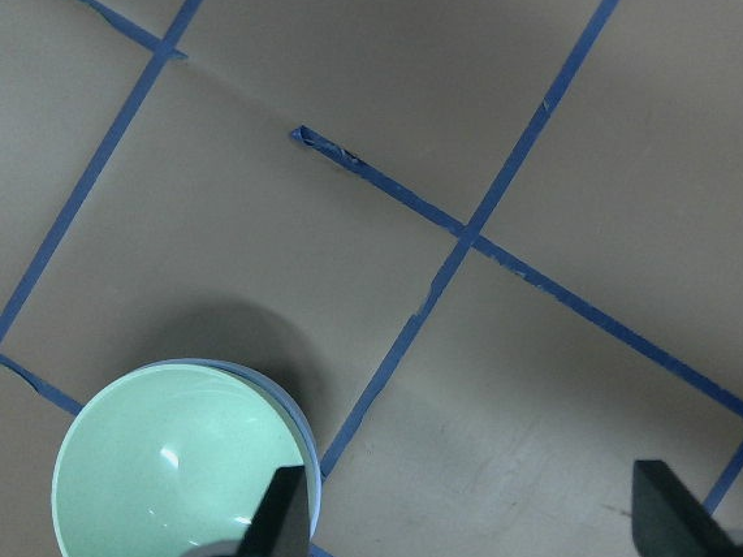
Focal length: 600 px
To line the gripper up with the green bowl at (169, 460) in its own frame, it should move 18 centimetres left and 10 centimetres down.
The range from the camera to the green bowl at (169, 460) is 40 centimetres.
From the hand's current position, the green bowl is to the left.
